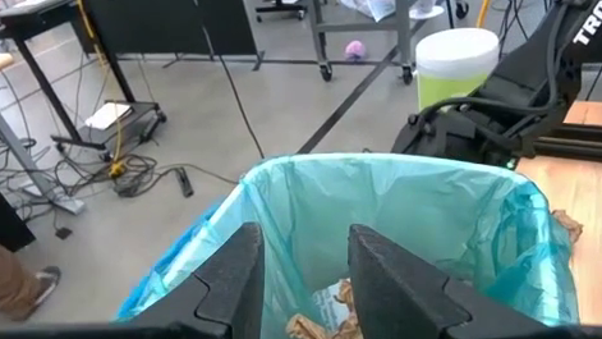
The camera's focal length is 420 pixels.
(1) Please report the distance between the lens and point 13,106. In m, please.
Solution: 3.478 m
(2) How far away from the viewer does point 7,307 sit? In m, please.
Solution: 1.593 m
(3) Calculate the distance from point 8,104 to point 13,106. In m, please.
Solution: 0.068 m
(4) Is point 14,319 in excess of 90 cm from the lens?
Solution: yes
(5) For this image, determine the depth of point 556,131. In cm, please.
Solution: 71.4 cm
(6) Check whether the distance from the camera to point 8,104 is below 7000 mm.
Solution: yes
